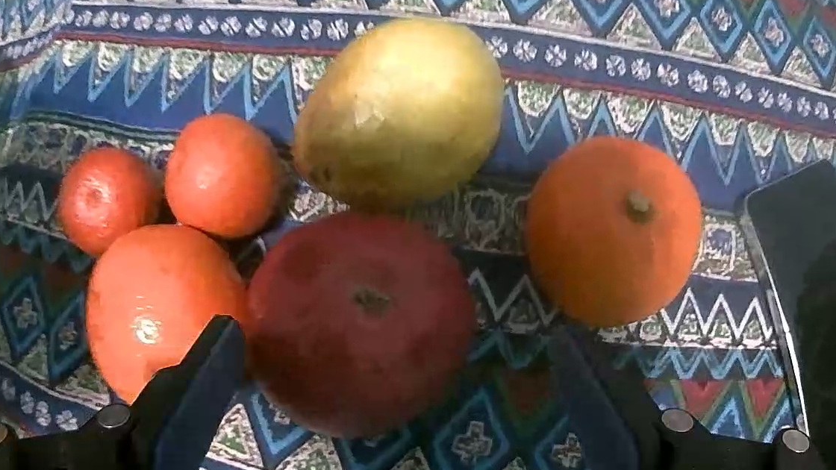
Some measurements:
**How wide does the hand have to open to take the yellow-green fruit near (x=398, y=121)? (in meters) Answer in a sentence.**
A grasp on the yellow-green fruit near (x=398, y=121) requires a jaw opening of about 0.06 meters.

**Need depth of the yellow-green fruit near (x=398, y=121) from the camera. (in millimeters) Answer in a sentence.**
The distance between the lens and the yellow-green fruit near (x=398, y=121) is 131 millimeters.

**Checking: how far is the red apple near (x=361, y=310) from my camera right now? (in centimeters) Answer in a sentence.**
The distance between the lens and the red apple near (x=361, y=310) is 11 centimeters.

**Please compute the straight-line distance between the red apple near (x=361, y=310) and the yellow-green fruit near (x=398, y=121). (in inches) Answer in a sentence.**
The estimated distance from the yellow-green fruit near (x=398, y=121) to the red apple near (x=361, y=310) is 2 inches.

